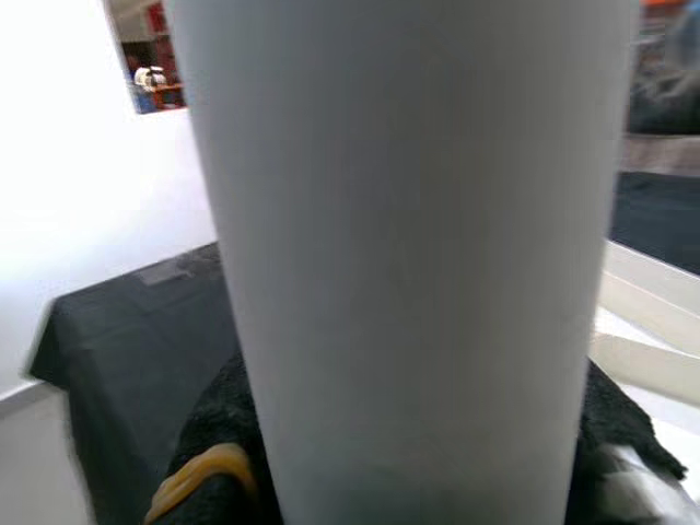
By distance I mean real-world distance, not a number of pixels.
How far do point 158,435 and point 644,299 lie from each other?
0.420 m

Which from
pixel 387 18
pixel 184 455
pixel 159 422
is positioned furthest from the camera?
pixel 159 422

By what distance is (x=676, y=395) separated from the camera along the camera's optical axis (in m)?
0.302

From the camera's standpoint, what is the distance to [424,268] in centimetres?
4.7

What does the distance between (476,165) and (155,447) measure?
1.162 feet

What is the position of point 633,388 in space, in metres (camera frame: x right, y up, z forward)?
(0.201, -0.094, 0.315)

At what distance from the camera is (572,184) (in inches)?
1.82

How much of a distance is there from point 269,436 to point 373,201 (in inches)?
1.45

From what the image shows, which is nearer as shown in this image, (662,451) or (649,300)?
(662,451)

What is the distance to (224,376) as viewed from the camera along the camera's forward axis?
73mm

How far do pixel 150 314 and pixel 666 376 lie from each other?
49.4 centimetres

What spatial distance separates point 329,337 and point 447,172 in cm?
2.3

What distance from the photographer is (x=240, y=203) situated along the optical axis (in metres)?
0.051

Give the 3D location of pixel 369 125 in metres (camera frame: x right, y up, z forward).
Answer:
(0.002, 0.013, 0.042)

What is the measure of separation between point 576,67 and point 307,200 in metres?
0.029

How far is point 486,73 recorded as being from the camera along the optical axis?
40 mm

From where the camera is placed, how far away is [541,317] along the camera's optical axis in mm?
51

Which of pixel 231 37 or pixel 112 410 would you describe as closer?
pixel 231 37

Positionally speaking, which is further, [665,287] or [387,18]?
[665,287]

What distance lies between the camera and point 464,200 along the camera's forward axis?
0.145 ft

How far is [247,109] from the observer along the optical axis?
0.149ft

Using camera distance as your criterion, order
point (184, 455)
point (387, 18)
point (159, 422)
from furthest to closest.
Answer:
point (159, 422)
point (184, 455)
point (387, 18)

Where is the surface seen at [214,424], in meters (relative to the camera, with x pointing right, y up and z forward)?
(-0.020, -0.024, 0.064)
